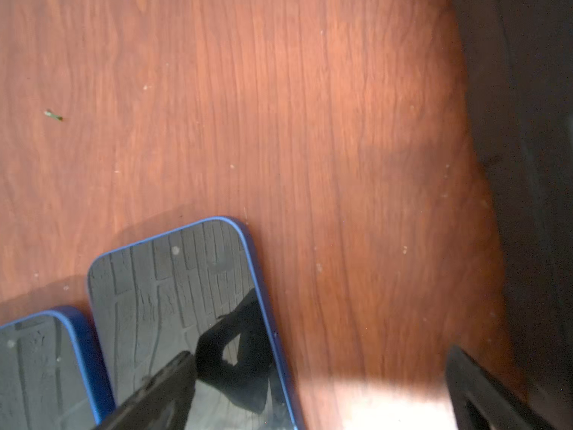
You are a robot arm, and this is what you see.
[request] aligned with the black phone at [176, 290] within 4 centimeters? Answer yes or no.
[reply] no
[request] Forward gap along the gripper's pointing direction between gripper tips and the black phone at [176, 290]? (Unit: cm)
[reply] roughly 2.2 centimeters
